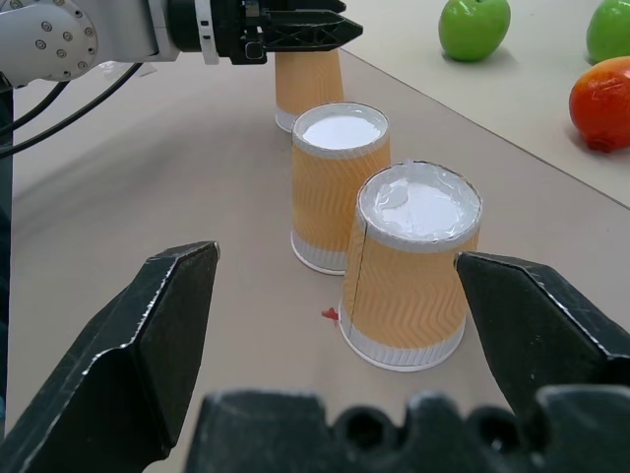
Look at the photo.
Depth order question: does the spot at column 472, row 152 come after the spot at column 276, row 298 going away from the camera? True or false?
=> true
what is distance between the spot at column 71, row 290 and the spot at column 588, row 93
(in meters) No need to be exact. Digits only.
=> 0.41
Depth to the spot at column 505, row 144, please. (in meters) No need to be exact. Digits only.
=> 0.35
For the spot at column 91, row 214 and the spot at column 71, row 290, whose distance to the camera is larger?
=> spot at column 91, row 214
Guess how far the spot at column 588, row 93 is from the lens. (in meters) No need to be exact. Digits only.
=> 0.30
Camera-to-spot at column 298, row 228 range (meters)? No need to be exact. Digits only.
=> 0.24
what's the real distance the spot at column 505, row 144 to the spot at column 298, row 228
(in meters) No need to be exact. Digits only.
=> 0.23
